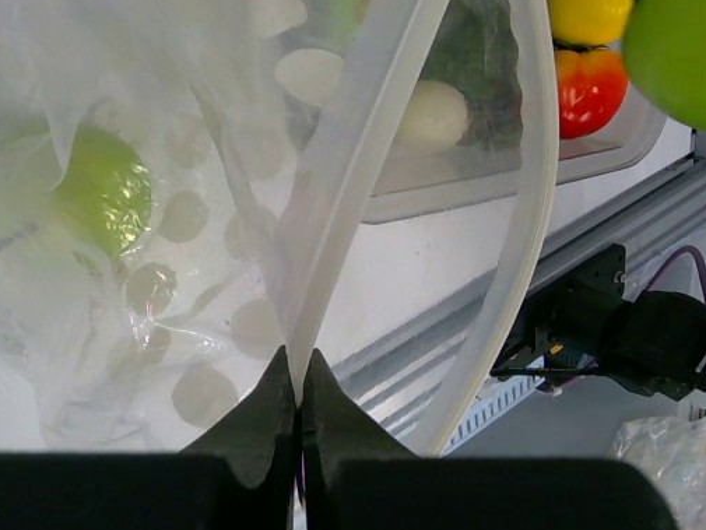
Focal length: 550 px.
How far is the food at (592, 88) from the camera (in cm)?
38.5
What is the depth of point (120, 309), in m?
0.33
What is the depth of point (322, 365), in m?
0.13
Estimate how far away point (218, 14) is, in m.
0.31
